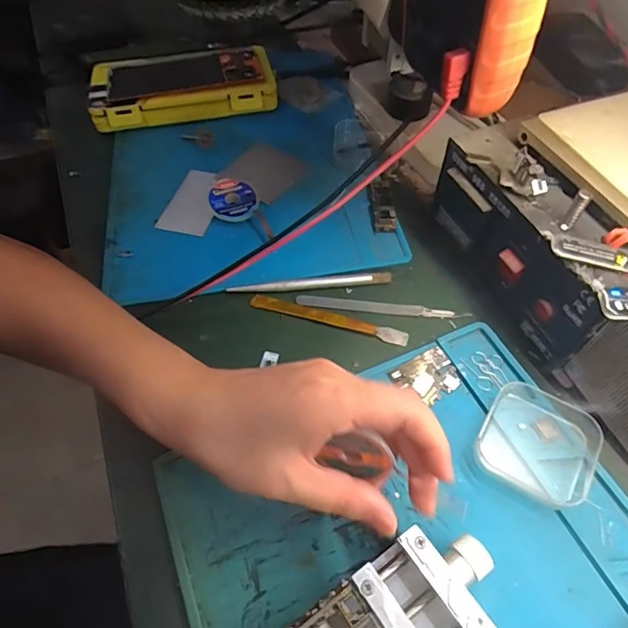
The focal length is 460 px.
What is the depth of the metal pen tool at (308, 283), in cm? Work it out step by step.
Opposite edges: (225, 291), (391, 276)
Physical span parallel to the image plane ~ 13.1 cm
Apparent span = sqrt((391 - 225)**2 + (291 - 276)**2) = 167 px
Depth = focal length * physical span / apparent span = 460 * 13.1 / 167 = 36.1 cm
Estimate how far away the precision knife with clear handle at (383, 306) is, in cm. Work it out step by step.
Opposite edges: (295, 300), (470, 316)
Physical span parallel to the image plane ~ 13.4 cm
Apparent span = sqrt((470 - 295)**2 + (316 - 300)**2) = 176 px
Depth = focal length * physical span / apparent span = 460 * 13.4 / 176 = 35.0 cm
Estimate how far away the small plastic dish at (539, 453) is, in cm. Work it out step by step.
Opposite edges: (485, 419), (595, 472)
Physical span parallel to the image plane ~ 7.4 cm
Apparent span = sqrt((595 - 485)**2 + (472 - 419)**2) = 122 px
Depth = focal length * physical span / apparent span = 460 * 7.4 / 122 = 27.9 cm
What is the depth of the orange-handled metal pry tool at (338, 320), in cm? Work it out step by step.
Opposite edges: (251, 299), (408, 340)
Physical span parallel to the image plane ~ 12.1 cm
Apparent span = sqrt((408 - 251)**2 + (340 - 299)**2) = 162 px
Depth = focal length * physical span / apparent span = 460 * 12.1 / 162 = 34.4 cm
